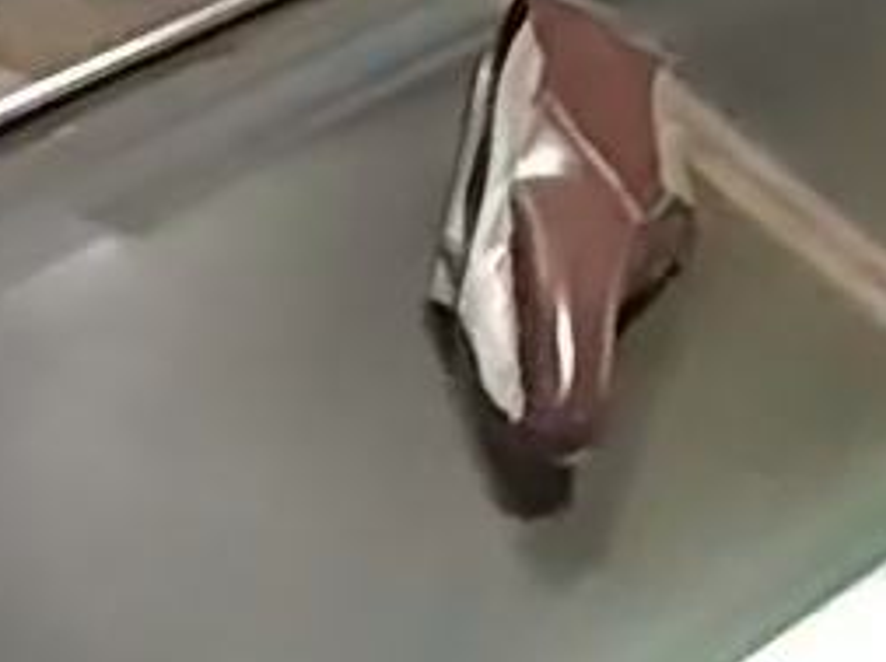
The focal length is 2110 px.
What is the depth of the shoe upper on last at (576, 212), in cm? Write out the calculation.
Edges: (620, 23), (520, 486)
Real span: about 22.2 cm
Span in the image = sqrt((620 - 520)^2 + (486 - 23)^2) = 474 px
Depth = focal length * real span / span in the image = 2110 * 22.2 / 474 = 98.8 cm
